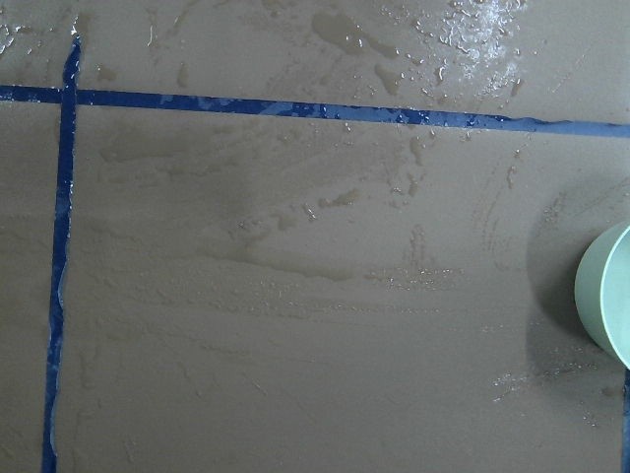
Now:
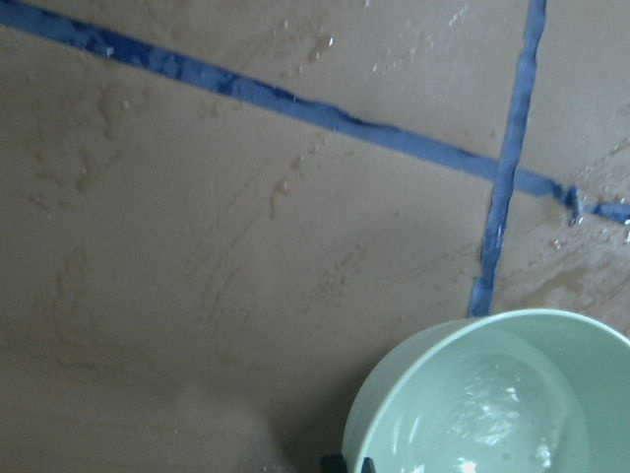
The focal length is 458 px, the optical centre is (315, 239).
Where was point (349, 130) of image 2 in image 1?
[542, 129]
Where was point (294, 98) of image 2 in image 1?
[508, 118]
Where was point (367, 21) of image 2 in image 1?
[539, 63]
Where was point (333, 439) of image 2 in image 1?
[567, 303]
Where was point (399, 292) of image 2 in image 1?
[589, 214]
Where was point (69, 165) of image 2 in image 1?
[404, 183]
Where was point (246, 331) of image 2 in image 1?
[509, 251]
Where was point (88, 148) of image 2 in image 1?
[410, 172]
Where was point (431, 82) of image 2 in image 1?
[584, 88]
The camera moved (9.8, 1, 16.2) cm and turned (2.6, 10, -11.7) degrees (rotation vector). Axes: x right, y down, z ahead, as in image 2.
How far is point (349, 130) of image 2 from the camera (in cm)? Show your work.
In image 1: (542, 129)
Lens distortion: small
With the camera's turn undone = (542, 129) rotated by (-2.6, -10, 11.7) degrees = (462, 194)
Shift in x = 462 - 349 = 113 px
Pixels from centre = 462 - 315 = 147 px
Depth = (focal length × move right - pixels from centre × move ahead) / shift = (458 × 9.8 - 147 × 16.2) / 113 = (4488.4 - 2381.4) / 113 = 2107 / 113 = 18.6 cm
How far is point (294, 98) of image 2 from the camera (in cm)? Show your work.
In image 1: (508, 118)
Lens distortion: small
With the camera's turn undone = (508, 118) rotated by (-2.6, -10, 11.7) degrees = (435, 177)
Shift in x = 435 - 294 = 141 px
Pixels from centre = 435 - 315 = 120 px
Depth = (focal length × move right - pixels from centre × move ahead) / shift = (458 × 9.8 - 120 × 16.2) / 141 = (4488.4 - 1944) / 141 = 2544.4 / 141 = 18.0 cm
